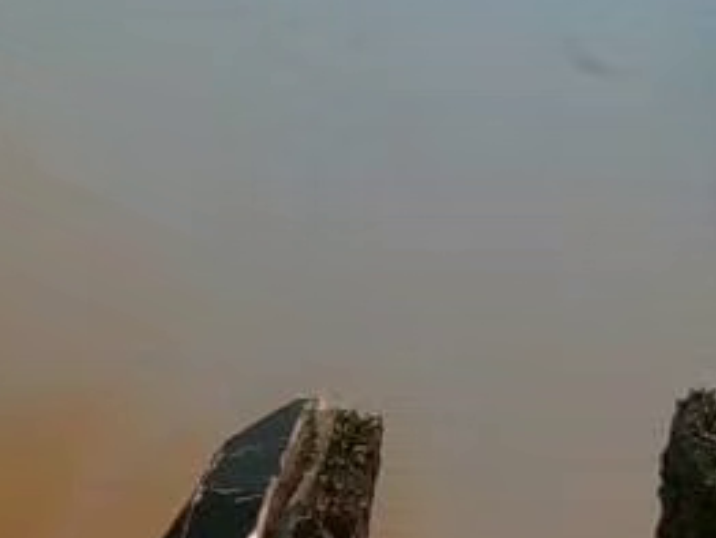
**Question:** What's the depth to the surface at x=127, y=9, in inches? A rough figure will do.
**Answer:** approx. 7 in

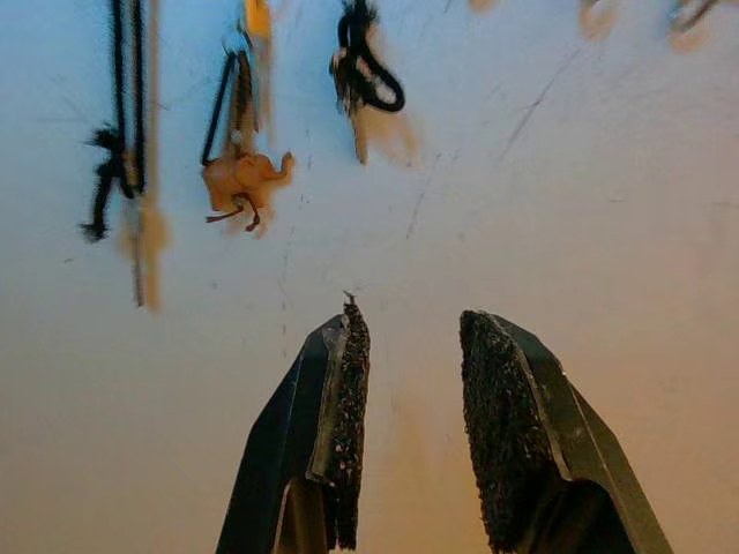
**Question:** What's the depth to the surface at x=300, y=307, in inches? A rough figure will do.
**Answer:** approx. 8 in

